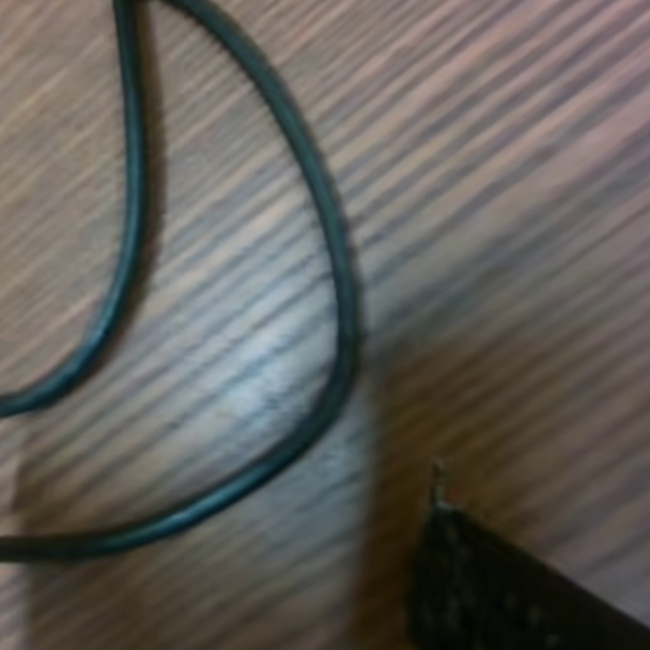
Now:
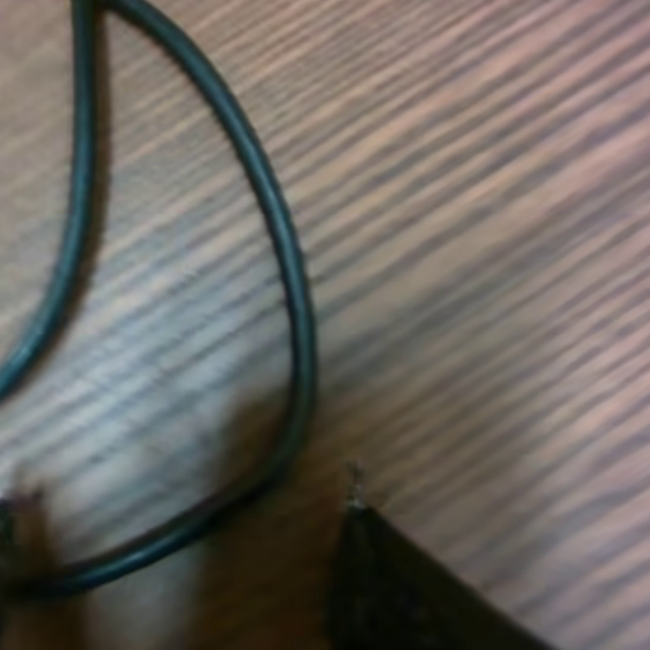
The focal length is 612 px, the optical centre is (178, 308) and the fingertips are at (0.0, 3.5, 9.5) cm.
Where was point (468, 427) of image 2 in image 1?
[539, 375]
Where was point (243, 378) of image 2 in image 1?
[305, 342]
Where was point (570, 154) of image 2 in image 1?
out of view
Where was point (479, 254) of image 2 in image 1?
[545, 196]
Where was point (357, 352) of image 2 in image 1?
[416, 309]
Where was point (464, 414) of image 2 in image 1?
[535, 363]
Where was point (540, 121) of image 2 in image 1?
[612, 42]
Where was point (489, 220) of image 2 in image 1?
[555, 159]
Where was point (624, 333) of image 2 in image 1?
out of view
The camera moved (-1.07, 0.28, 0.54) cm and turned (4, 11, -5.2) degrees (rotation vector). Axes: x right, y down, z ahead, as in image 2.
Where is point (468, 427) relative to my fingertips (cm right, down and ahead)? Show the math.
Match in image 1: (539, 375)
Lens distortion: small
Corrected for the turn = (539, 375) rotated by (-4, -11, 5.2) degrees = (390, 436)
Parallax in x = 390 - 468 = -78 px
Pixels from centre = 390 - 178 = 212 px
Depth = (focal length × move right - pixels from centre × move ahead) / parallax = (612 × (-1.07) - 212 × 0.54) / (-78) = (-654.84 - 114.48) / (-78) = -769.32 / (-78) = 9.9 cm
Right of the camera = (x - centre x) × depth / focal length = (468 - 178) × 9.9 / 612 = 4.7 cm
Down from the camera = (y - centre y) × depth / focal length = (427 - 308) × 9.9 / 612 = 1.9 cm
From the fingertips = (right, down, depth) - fingertips = (4.7, 1.9, 9.9) - (0.0, 3.5, 9.5) = (4.7, -1.6, 0.4) cm
Would closing now pinch that exact spot? maybe
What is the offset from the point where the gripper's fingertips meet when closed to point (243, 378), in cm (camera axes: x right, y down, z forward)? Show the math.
Match in image 1: (305, 342)
Lens distortion: small
Corrected for the turn = (305, 342) rotated by (-4, -11, 5.2) degrees = (181, 390)
Parallax in x = 181 - 243 = -62 px
Pixels from centre = 181 - 178 = 3 px
Depth = (focal length × move right - pixels from centre × move ahead) / parallax = (612 × (-1.07) - 3 × 0.54) / (-62) = (-654.84 - 1.62) / (-62) = -656.46 / (-62) = 10.6 cm
Right of the camera = (x - centre x) × depth / focal length = (243 - 178) × 10.6 / 612 = 1.1 cm
Down from the camera = (y - centre y) × depth / focal length = (378 - 308) × 10.6 / 612 = 1.2 cm
From the fingertips = (right, down, depth) - fingertips = (1.1, 1.2, 10.6) - (0.0, 3.5, 9.5) = (1.1, -2.3, 1.1) cm
Would closing now pinch that exact spot? no
